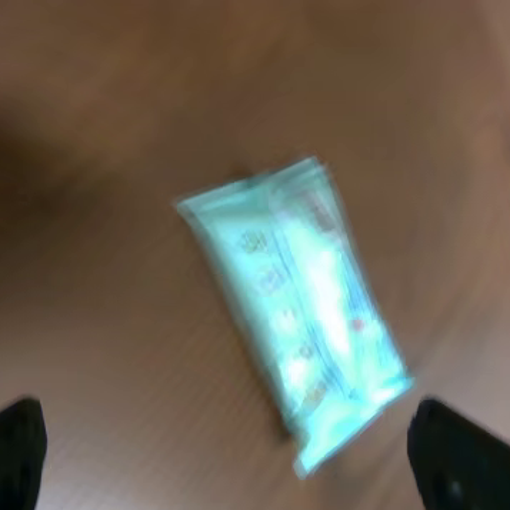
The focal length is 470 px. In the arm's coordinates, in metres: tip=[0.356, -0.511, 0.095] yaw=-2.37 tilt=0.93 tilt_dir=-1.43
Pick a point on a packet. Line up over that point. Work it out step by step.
Packet: pixel (266, 220)
Going straight down, the gripper lands at: (59, 398)
Error right in the image ≈ 0.089 m
Error up in the image ≈ 0.083 m
Image right, in the arm's axes = (cos(yaw), sin(yaw)) = (cos(-2.37), sin(-2.37)) = (-0.717, -0.697)
Image up, in the arm's axes = (-sin(yaw), cos(yaw)) = (0.697, -0.717)
Move = error right · image right + error up · image up = 0.089 · (-0.717, -0.697) + 0.083 · (0.697, -0.717) = (-0.006, -0.122) m
Target = tip + move = (0.356, -0.511) + (-0.006, -0.122) = (0.350, -0.633) m
Length of the move = √((-0.006)² + (-0.122)²) = 0.122 m
Lined up already (within 0.02 m)? 0.122 ≥ 0.02, so no
